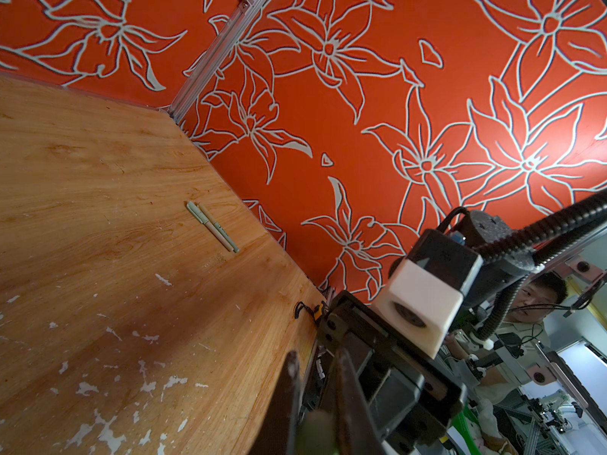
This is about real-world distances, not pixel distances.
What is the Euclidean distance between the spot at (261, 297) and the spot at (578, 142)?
84.4 cm
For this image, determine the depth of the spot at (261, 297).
56.4 cm
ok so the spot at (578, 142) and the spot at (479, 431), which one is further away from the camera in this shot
The spot at (479, 431)
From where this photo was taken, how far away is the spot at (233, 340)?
44.1 cm
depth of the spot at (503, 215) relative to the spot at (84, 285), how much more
35.4 cm
